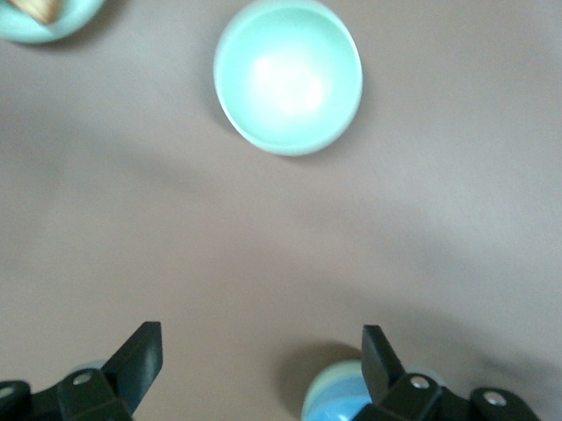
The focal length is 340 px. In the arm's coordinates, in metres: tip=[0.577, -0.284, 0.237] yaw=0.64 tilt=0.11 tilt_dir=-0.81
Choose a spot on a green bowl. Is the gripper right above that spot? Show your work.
Green bowl: at (290, 74)
Spot straight below the gripper: (272, 226)
Gap right in the image ≈ 0.023 m
Gap up in the image ≈ 0.166 m
Image right, in the arm's axes = (cos(yaw), sin(yaw)) = (cos(0.64), sin(0.64)) = (0.802, 0.597)
Image up, in the arm's axes = (-sin(yaw), cos(yaw)) = (-0.597, 0.802)
Move = gap right × image right + gap up × image up = 0.023 × (0.802, 0.597) + 0.166 × (-0.597, 0.802) = (-0.081, 0.147) m
Goal = tip + move = (0.577, -0.284) + (-0.081, 0.147) = (0.496, -0.137) m
Distance to move = √((-0.081)² + 0.147²) = 0.168 m
Lined up (within 0.02 m)? 0.168 ≥ 0.02, so no
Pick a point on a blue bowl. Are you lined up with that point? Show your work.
Blue bowl: at (18, 26)
Spot straight below the gripper: (272, 226)
Gap right in the image ≈ -0.250 m
Gap up in the image ≈ 0.216 m
Image right, in the arm's axes = (cos(yaw), sin(yaw)) = (cos(0.64), sin(0.64)) = (0.802, 0.597)
Image up, in the arm's axes = (-sin(yaw), cos(yaw)) = (-0.597, 0.802)
Move = gap right × image right + gap up × image up = -0.250 × (0.802, 0.597) + 0.216 × (-0.597, 0.802) = (-0.329, 0.024) m
Goal = tip + move = (0.577, -0.284) + (-0.329, 0.024) = (0.248, -0.260) m
Distance to move = √((-0.329)² + 0.024²) = 0.330 m
Lined up (within 0.02 m)? 0.330 ≥ 0.02, so no
